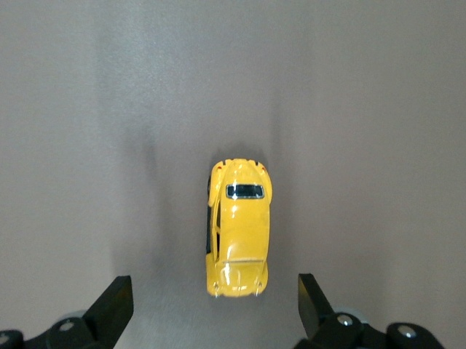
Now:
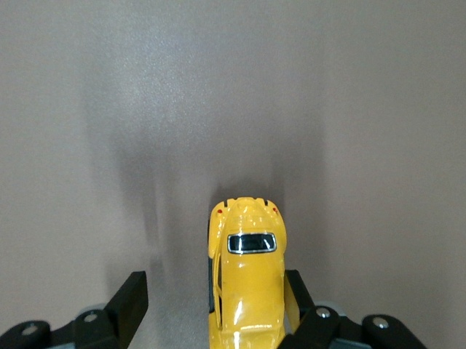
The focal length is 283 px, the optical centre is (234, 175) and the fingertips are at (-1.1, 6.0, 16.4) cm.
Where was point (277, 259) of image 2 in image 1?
[263, 205]
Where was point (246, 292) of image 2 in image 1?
[239, 229]
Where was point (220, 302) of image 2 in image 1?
[218, 238]
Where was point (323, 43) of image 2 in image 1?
[308, 36]
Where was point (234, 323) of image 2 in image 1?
[228, 255]
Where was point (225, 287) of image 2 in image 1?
[223, 224]
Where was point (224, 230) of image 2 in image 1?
[223, 181]
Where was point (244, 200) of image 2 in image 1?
[239, 160]
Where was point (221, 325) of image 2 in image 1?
[218, 257]
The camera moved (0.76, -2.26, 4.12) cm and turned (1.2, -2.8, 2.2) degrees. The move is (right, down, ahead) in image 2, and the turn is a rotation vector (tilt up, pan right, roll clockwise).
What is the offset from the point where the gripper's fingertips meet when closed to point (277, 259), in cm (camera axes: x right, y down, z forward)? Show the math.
Same point in image 1: (263, 205)
Lens distortion: small
Corrected for the turn = (263, 205) rotated by (-1.2, 2.8, -2.2) degrees = (278, 210)
Parallax in y = 210 - 259 = -49 px
Pixels from centre = 210 - 175 = 35 px
Depth = (focal length · move down - pixels from centre · move ahead) / parallax = (283 · (-2.26) - 35 · 4.12) / (-49) = (-639.58 - 144.2) / (-49) = -783.78 / (-49) = 16.0 cm
Right of the camera = (x - centre x) · depth / focal length = (277 - 234) · 16.0 / 283 = 2.4 cm
Down from the camera = (y - centre y) · depth / focal length = (259 - 175) · 16.0 / 283 = 4.7 cm
Offset = (right, down, depth) - fingertips = (2.4, 4.7, 16.0) - (-1.1, 6.0, 16.4) = (3.5, -1.3, -0.4) cm
Is that point where the fingertips would close? maybe
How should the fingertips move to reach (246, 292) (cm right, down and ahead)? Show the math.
Same point in image 1: (239, 229)
Lens distortion: small
Corrected for the turn = (239, 229) rotated by (-1.2, 2.8, -2.2) degrees = (255, 235)
Parallax in y = 235 - 292 = -57 px
Pixels from centre = 235 - 175 = 60 px
Depth = (focal length · move down - pixels from centre · move ahead) / parallax = (283 · (-2.26) - 60 · 4.12) / (-57) = (-639.58 - 247.2) / (-57) = -886.78 / (-57) = 15.6 cm
Right of the camera = (x - centre x) · depth / focal length = (246 - 234) · 15.6 / 283 = 0.7 cm
Down from the camera = (y - centre y) · depth / focal length = (292 - 175) · 15.6 / 283 = 6.4 cm
Offset = (right, down, depth) - fingertips = (0.7, 6.4, 15.6) - (-1.1, 6.0, 16.4) = (1.8, 0.4, -0.8) cm
Is that point where the fingertips would close? yes
